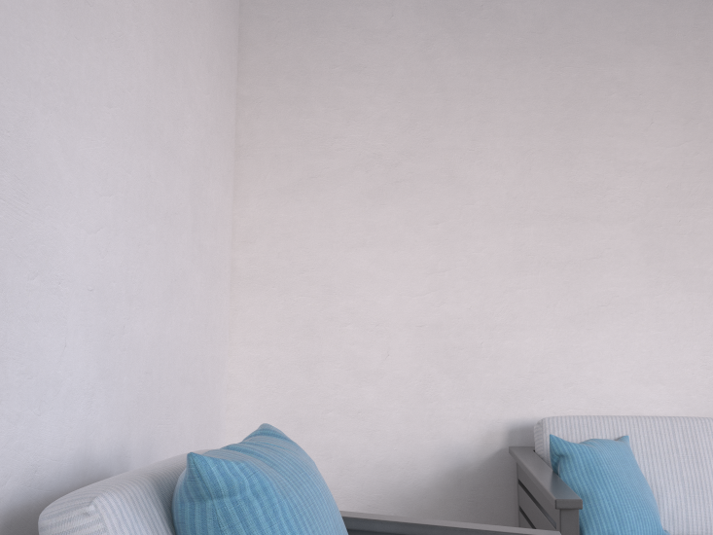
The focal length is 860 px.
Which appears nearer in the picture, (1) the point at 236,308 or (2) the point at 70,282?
(2) the point at 70,282

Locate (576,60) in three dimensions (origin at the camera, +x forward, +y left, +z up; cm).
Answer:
(315, -81, 76)

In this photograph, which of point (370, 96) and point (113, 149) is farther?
point (370, 96)

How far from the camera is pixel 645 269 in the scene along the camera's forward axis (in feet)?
10.0

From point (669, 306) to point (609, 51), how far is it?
968 millimetres

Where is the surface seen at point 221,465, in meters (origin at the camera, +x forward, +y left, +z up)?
(1.24, 0.19, -0.28)

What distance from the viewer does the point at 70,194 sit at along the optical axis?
5.03 ft

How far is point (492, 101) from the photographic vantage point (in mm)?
3143

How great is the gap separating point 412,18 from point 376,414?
145cm

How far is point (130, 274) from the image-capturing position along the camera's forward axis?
1.90 m

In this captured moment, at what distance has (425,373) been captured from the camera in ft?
9.98

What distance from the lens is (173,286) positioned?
227cm

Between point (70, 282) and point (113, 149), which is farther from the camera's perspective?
point (113, 149)

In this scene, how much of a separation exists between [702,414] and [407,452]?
106 cm

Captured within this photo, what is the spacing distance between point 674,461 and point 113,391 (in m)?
1.83

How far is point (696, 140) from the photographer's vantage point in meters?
3.10

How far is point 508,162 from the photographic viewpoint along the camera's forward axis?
3.12 meters

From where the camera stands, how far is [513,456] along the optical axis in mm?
2864

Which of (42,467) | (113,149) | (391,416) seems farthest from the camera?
(391,416)

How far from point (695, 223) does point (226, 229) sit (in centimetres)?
168

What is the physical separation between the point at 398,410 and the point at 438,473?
0.84ft

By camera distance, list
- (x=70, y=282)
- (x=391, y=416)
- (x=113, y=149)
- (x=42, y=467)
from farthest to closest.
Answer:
(x=391, y=416)
(x=113, y=149)
(x=70, y=282)
(x=42, y=467)

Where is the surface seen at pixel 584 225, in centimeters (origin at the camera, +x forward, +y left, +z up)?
(308, -82, 15)
